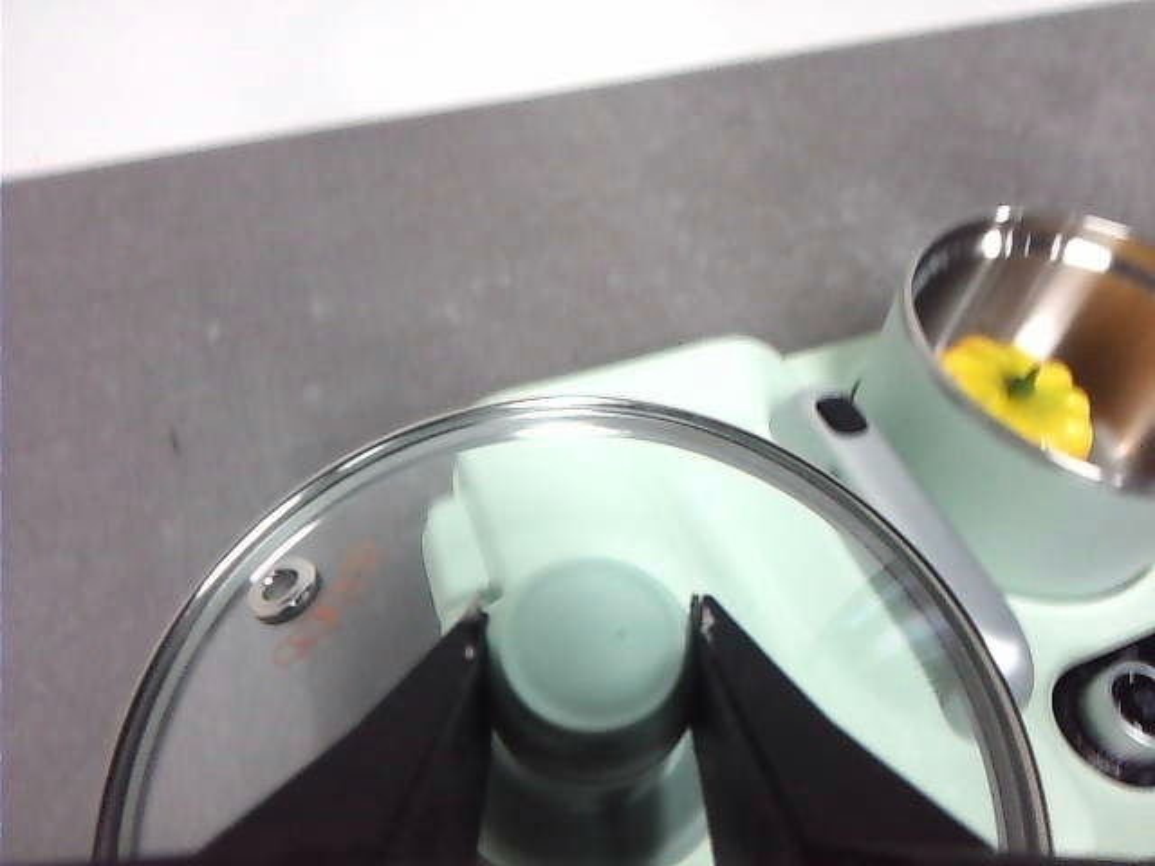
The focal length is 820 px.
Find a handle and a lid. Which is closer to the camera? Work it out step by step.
Handle: pixel (820, 424), depth ≈ 32.4 cm
Lid: pixel (574, 518), depth ≈ 18.0 cm
Compare the depths: 18.0 < 32.4
Closer: lid
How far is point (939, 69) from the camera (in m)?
0.756
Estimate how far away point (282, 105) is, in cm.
61.8
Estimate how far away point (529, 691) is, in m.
0.101
